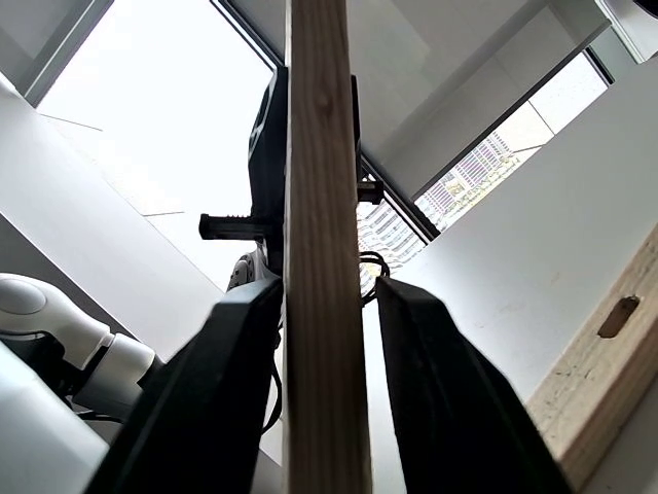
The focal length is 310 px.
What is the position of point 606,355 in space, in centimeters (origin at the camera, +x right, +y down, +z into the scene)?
(14.1, 4.6, 15.8)

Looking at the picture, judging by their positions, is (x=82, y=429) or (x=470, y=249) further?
(x=470, y=249)

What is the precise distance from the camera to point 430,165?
146.0 centimetres

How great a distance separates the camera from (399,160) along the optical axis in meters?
1.445

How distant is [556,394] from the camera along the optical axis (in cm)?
16.2

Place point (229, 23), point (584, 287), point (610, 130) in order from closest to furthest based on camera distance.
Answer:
1. point (584, 287)
2. point (610, 130)
3. point (229, 23)

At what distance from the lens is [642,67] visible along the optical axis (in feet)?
1.518

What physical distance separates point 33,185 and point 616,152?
1.442 m

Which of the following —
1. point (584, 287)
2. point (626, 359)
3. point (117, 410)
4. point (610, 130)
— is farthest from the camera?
point (610, 130)

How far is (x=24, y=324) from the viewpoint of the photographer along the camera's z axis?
0.258m

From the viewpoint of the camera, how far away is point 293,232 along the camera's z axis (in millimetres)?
96

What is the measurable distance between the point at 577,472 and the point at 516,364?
9.1cm

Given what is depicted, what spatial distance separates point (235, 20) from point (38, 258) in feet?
3.847

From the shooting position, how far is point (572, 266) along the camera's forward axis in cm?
26.2

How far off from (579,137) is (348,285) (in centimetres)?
53.5

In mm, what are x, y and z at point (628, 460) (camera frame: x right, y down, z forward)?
(133, 87, 134)

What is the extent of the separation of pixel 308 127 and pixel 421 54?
156.4cm

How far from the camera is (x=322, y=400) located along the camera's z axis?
0.280ft

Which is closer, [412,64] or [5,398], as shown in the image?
[5,398]

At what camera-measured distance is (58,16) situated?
1.307 metres

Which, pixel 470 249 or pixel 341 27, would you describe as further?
pixel 470 249

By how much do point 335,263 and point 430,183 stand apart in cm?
151.4

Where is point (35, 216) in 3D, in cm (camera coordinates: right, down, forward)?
(-87.1, -14.4, 92.2)
